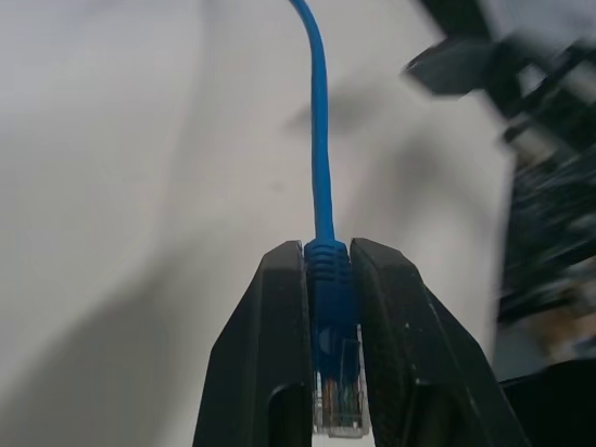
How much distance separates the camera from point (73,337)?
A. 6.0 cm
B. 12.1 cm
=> B
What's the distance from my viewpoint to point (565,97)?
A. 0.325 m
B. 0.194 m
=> B
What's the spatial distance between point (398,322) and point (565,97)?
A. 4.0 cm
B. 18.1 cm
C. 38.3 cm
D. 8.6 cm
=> B
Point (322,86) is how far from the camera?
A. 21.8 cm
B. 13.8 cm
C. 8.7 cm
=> B
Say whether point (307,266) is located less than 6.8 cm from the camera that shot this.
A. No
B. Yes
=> A
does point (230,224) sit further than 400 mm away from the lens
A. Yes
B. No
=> B
